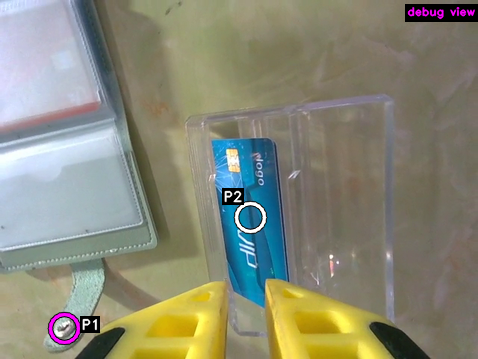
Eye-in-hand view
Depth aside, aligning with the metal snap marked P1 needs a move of 9.6 cm to the left and 6.4 cm down.
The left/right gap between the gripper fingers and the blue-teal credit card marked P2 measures 0.3 cm to the right.
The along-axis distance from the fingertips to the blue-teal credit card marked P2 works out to 4.7 cm.
